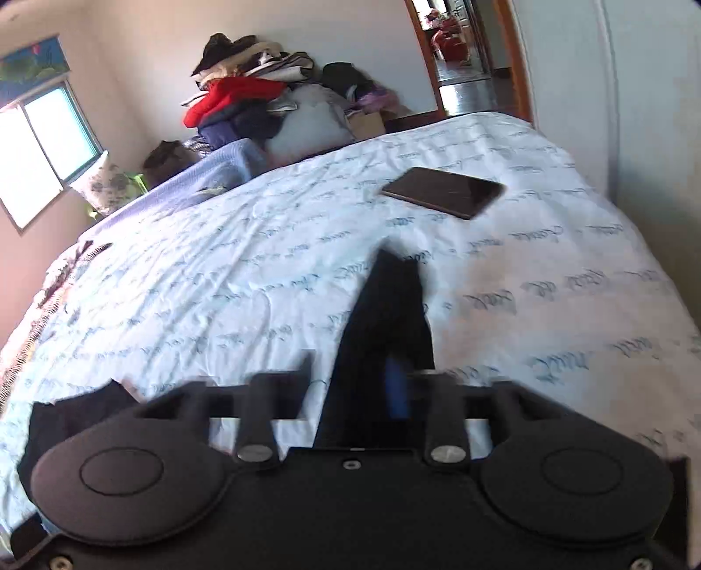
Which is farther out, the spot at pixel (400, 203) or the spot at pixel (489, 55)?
The spot at pixel (489, 55).

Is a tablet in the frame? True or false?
True.

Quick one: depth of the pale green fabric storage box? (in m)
Not visible.

